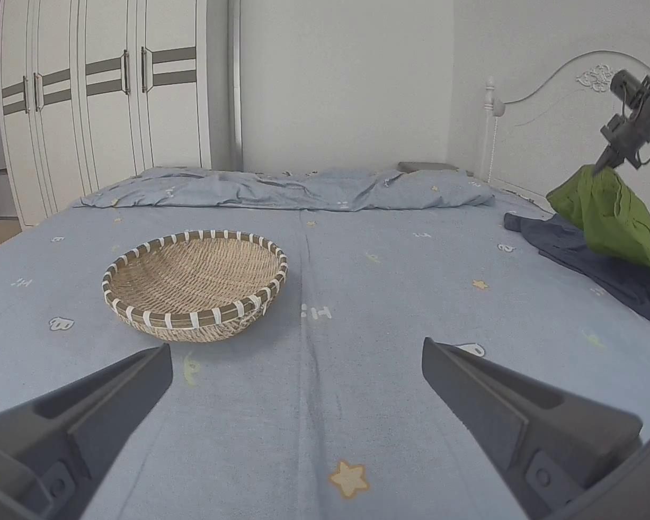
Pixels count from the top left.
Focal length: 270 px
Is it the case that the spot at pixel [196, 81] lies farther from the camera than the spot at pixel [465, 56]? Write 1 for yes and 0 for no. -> 0
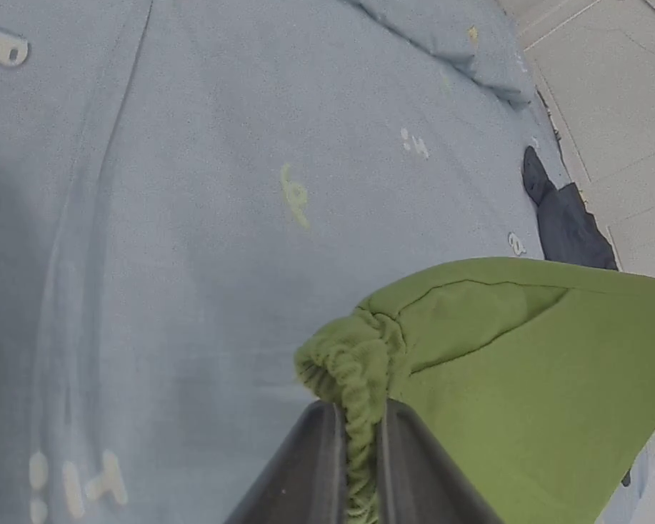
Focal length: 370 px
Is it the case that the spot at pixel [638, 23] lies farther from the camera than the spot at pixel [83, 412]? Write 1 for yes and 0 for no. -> 1
